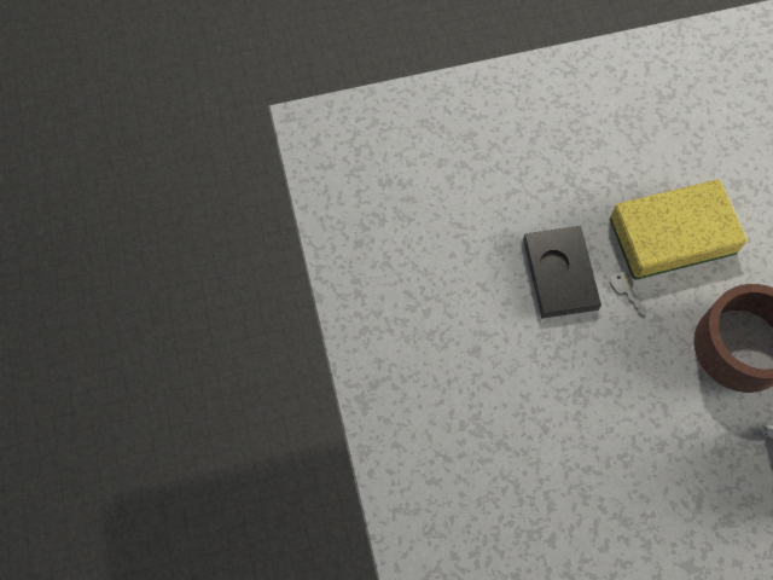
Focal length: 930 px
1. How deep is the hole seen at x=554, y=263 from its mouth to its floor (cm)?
0.5 cm.
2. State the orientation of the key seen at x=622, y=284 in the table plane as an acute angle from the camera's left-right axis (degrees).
61°.
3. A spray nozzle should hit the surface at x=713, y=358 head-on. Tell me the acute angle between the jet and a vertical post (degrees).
90°.
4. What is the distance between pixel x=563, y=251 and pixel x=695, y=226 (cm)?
13.2 cm.
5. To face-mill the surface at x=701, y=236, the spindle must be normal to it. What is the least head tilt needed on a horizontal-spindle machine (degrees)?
90°.
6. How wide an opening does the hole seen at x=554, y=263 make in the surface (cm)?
2.9 cm.
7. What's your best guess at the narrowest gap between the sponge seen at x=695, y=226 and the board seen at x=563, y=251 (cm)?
3.5 cm.
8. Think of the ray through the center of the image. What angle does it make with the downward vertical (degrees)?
22°.
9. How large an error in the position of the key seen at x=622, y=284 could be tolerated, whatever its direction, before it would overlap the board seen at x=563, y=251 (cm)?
1.8 cm.
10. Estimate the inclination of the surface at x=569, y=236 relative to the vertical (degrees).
90°.
